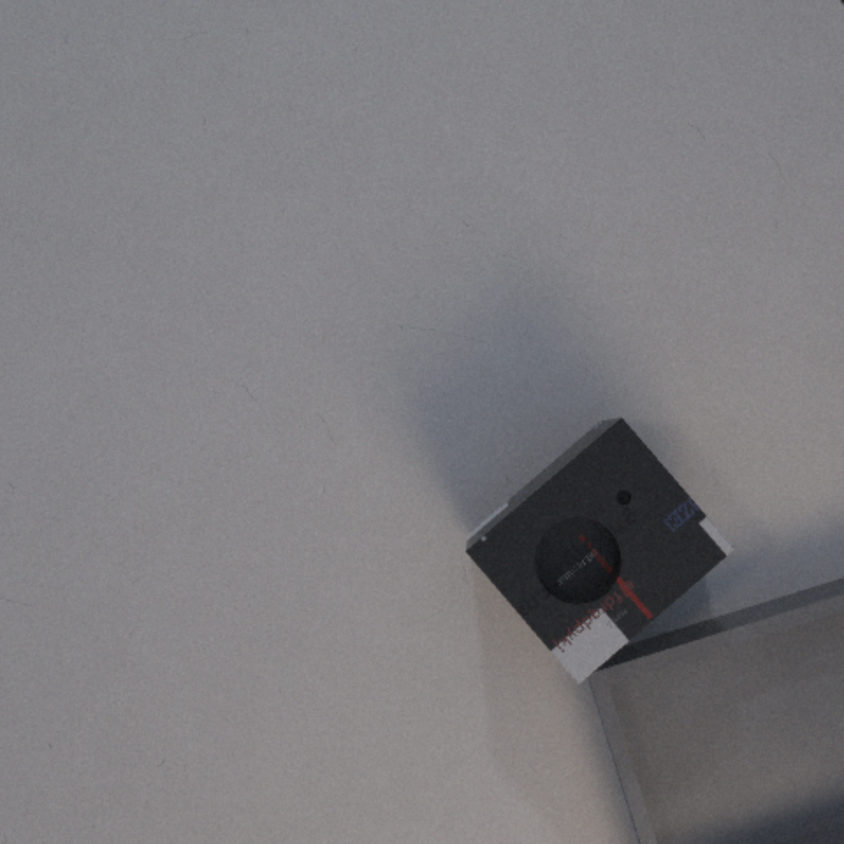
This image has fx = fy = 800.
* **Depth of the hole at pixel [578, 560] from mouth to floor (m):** 0.014 m
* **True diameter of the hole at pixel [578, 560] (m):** 0.031 m
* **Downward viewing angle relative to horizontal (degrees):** 85 degrees
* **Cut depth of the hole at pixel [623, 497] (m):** 0.007 m
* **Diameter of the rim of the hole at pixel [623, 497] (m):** 0.005 m
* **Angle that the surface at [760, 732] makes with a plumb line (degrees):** 90 degrees
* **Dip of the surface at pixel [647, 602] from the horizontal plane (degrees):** 0 degrees
